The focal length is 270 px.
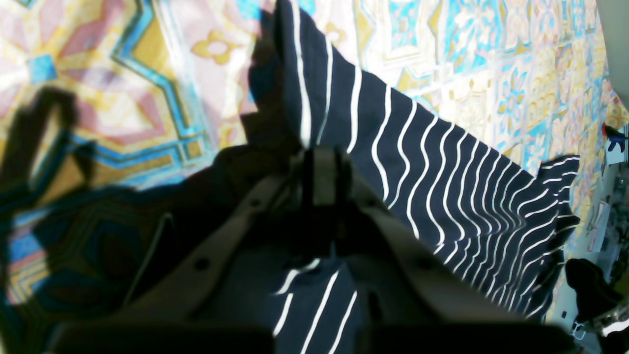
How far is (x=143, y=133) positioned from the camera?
0.10 metres

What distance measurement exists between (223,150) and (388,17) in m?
0.12

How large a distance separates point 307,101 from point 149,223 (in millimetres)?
83

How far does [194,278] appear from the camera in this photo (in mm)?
62

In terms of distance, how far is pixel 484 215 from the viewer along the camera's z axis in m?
0.27

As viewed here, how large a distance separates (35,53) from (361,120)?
13.2 cm

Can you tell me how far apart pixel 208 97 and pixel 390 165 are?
0.377 feet

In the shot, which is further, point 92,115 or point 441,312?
point 92,115

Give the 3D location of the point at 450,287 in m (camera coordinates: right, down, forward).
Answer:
(0.029, 0.024, 0.060)

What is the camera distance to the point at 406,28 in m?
0.17

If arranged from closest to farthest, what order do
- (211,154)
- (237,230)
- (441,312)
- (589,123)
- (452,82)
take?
(441,312) < (237,230) < (211,154) < (452,82) < (589,123)

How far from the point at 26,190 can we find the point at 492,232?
341mm

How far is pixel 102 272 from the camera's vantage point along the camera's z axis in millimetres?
96

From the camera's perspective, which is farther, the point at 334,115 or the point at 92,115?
the point at 334,115

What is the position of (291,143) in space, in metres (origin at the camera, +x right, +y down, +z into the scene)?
(-0.014, -0.018, 0.130)

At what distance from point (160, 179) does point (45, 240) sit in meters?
0.04

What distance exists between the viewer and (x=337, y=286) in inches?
6.18

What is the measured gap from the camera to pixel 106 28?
0.287 ft

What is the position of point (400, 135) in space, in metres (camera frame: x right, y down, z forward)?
(0.052, -0.029, 0.173)

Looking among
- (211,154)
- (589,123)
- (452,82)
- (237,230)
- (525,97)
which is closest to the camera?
(237,230)

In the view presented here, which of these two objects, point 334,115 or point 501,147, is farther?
point 501,147

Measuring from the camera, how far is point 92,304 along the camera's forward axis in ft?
0.31

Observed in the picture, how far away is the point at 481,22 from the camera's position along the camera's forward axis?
209 mm
